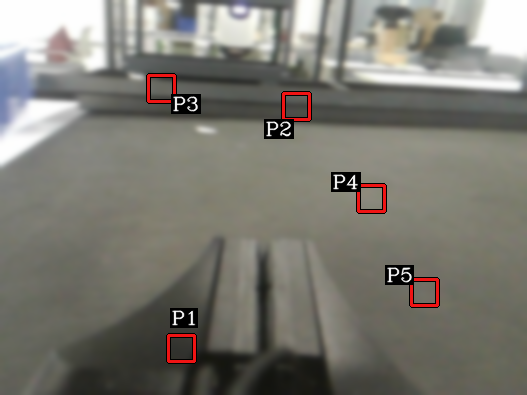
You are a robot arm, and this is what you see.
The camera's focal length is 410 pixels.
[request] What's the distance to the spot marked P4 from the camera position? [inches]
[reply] Roughly 22.2 inches.
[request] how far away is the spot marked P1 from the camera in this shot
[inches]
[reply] Roughly 2.6 inches.
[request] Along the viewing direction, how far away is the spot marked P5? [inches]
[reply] Roughly 14.4 inches.
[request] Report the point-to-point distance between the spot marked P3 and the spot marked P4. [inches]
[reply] Roughly 22.4 inches.
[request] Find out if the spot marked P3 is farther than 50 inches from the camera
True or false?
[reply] False.
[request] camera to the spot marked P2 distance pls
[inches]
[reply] Roughly 38.1 inches.
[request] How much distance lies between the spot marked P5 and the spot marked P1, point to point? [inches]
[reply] Roughly 13.8 inches.
